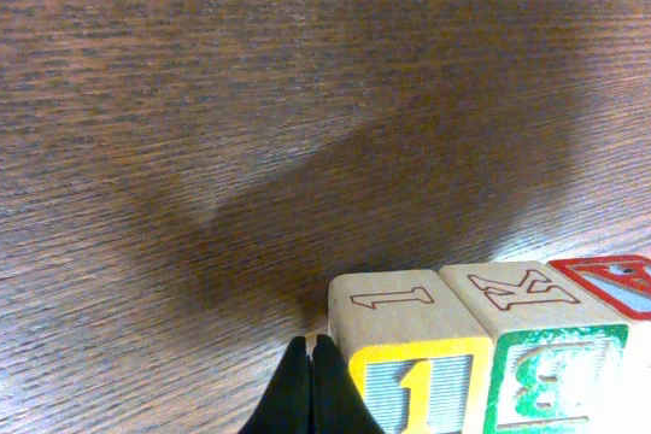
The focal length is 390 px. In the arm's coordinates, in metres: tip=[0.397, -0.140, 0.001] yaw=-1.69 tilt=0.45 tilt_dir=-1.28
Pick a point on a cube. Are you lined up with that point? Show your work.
Cube: pixel (559, 336)
Where the gripper would land: (295, 331)
Offset right in the image ≈ 0.044 m
Offset up in the image ≈ 0.013 m
Image right, in the arm's axes = (cos(yaw), sin(yaw)) = (cos(-1.69), sin(-1.69)) = (-0.119, -0.993)
Image up, in the arm's axes = (-sin(yaw), cos(yaw)) = (0.993, -0.119)
Move = offset right × image right + offset up × image up = 0.044 × (-0.119, -0.993) + 0.013 × (0.993, -0.119) = (0.008, -0.045) m
Goal = tip + move = (0.397, -0.140) + (0.008, -0.045) = (0.405, -0.185) m
Distance to move = √(0.008² + (-0.045)²) = 0.046 m
Lined up (within 0.02 m)? 0.046 ≥ 0.02, so no
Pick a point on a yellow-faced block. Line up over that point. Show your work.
Yellow-faced block: pixel (409, 336)
Where the gripper would land: (295, 331)
Offset right in the image ≈ 0.013 m
Offset up in the image ≈ 0.014 m
Image right, in the arm's axes = (cos(yaw), sin(yaw)) = (cos(-1.69), sin(-1.69)) = (-0.119, -0.993)
Image up, in the arm's axes = (-sin(yaw), cos(yaw)) = (0.993, -0.119)
Move = offset right × image right + offset up × image up = 0.013 × (-0.119, -0.993) + 0.014 × (0.993, -0.119) = (0.012, -0.015) m
Goal = tip + move = (0.397, -0.140) + (0.012, -0.015) = (0.409, -0.155) m
Distance to move = √(0.012² + (-0.015)²) = 0.019 m
Already lined up (within 0.02 m)? 0.019 < 0.02, so yes
